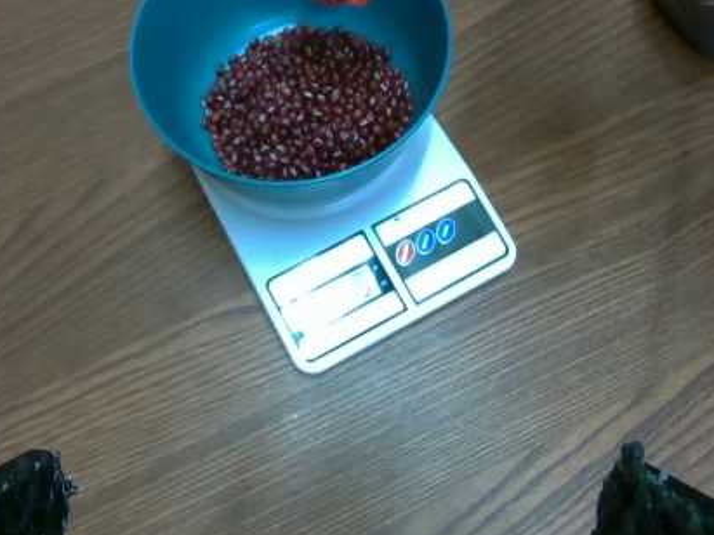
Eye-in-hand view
<question>Find out if the spot at pixel (242, 462) is farther than 40 cm from the camera</question>
<answer>no</answer>
<question>How far is the spot at pixel (485, 398) from where the picture was taken? (in cm)</question>
<answer>33.9</answer>
<question>How much distance separates the camera from the spot at pixel (685, 520)? (in cm)</question>
<answer>7.4</answer>
<question>Measure how far the spot at pixel (9, 249) and the scale at pixel (365, 275) are from each other. (in cm)</question>
<answer>24.1</answer>
<question>Estimate the camera's range to the scale at pixel (365, 275). (in cm)</question>
<answer>34.3</answer>
<question>What distance separates the spot at pixel (457, 329) from the camera? (in cm)</question>
<answer>35.1</answer>
<question>What depth does the camera see the spot at pixel (565, 443) at? (in cm)</question>
<answer>33.0</answer>
<question>How far off is the spot at pixel (528, 94) from whoever took this picture? (in cm)</question>
<answer>40.3</answer>
